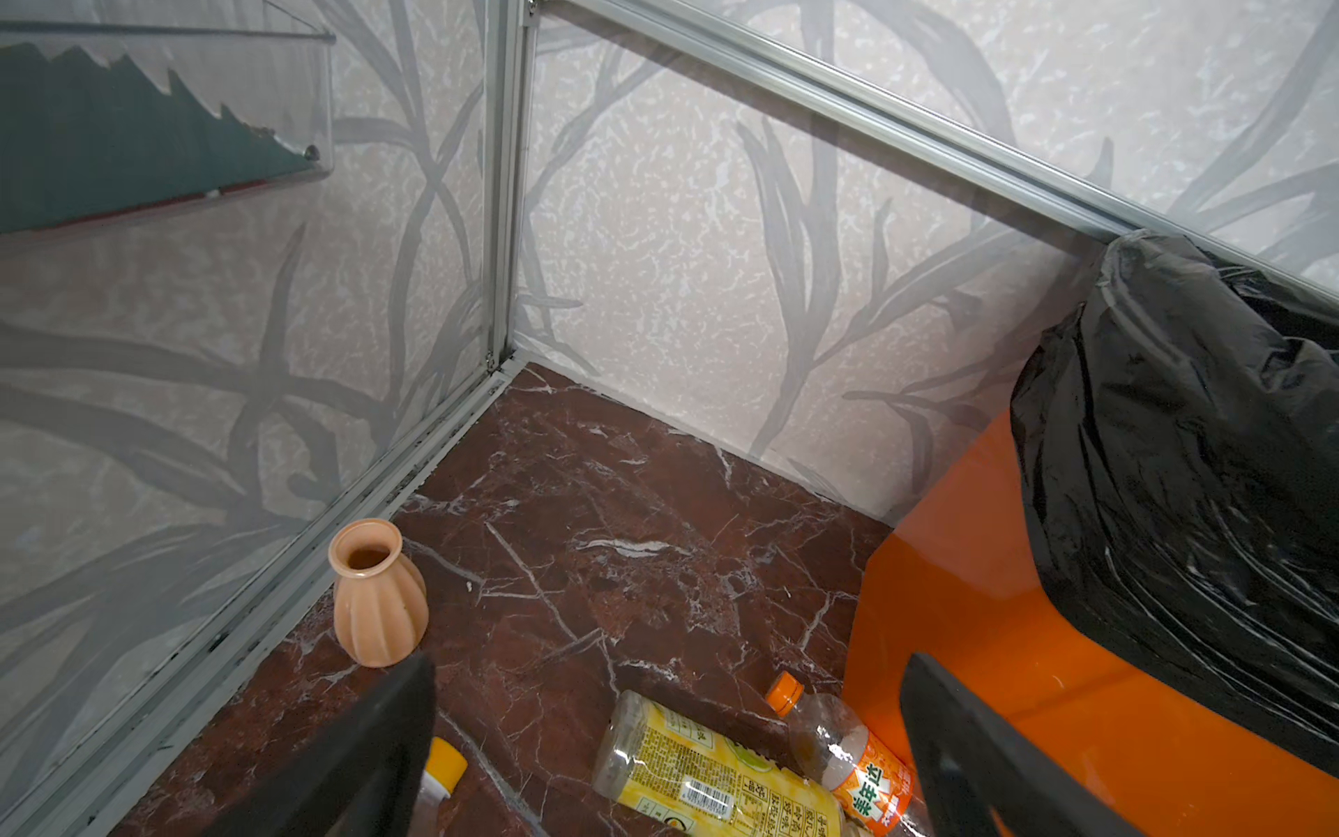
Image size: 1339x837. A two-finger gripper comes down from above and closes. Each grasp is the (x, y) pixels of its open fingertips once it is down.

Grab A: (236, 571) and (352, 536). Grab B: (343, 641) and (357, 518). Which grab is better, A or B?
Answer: B

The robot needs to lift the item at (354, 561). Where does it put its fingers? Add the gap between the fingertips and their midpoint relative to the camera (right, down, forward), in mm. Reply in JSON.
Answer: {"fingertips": [[319, 603], [425, 563]], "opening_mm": 61, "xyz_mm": [-191, 101, 307]}

